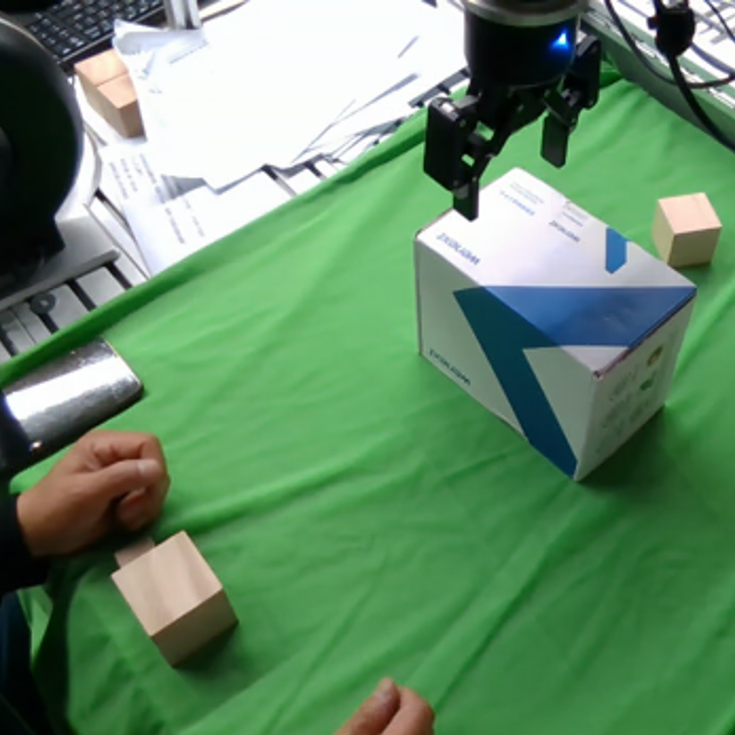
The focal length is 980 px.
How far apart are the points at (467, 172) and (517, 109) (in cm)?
5.5
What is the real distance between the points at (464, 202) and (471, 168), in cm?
3.5
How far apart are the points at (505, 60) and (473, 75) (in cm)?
3.2
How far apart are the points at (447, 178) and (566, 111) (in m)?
0.108
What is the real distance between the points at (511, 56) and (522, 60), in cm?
0.7
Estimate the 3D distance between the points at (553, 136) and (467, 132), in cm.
9.4
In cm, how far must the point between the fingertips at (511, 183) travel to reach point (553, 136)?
4.8
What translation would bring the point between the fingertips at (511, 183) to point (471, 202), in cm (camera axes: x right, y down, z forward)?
-3.0, 2.1, -3.7
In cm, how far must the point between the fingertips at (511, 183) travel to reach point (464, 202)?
5.4
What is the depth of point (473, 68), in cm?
64.4
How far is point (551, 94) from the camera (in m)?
0.679
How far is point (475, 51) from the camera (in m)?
0.633
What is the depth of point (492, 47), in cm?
62.0
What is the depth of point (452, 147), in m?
0.654
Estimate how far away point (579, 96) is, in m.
0.729
